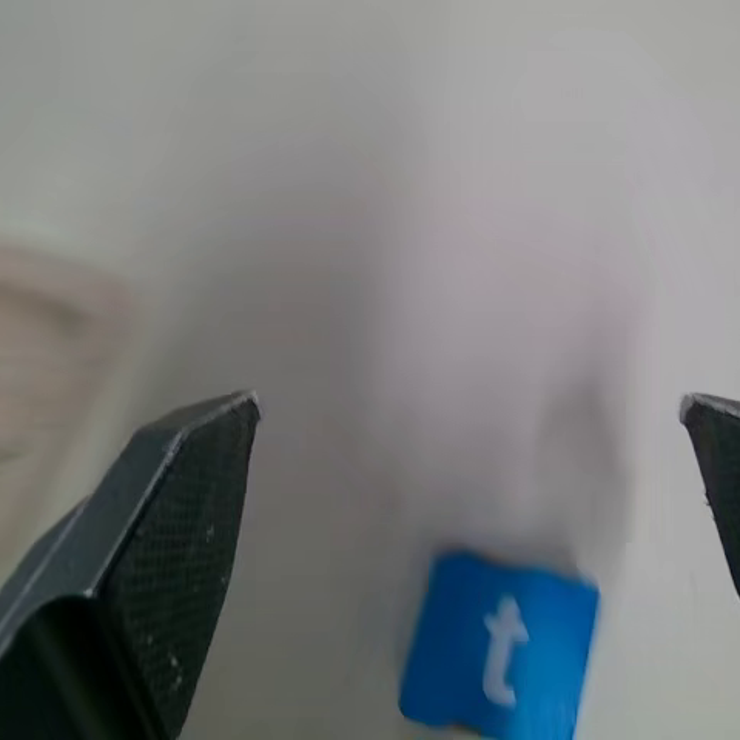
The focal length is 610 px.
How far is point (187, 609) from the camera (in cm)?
6.9
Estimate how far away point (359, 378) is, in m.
0.123
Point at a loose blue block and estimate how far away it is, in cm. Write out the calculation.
Location: (501, 642)
Edge pixels: (417, 632), (584, 666)
Apparent span = √((584 - 417)² + (666 - 632)²) = 170 px
True span ≈ 3.0 cm
Distance = focal length × true span / apparent span = 610 × 3.0 / 170 = 10.8 cm
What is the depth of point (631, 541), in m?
0.112
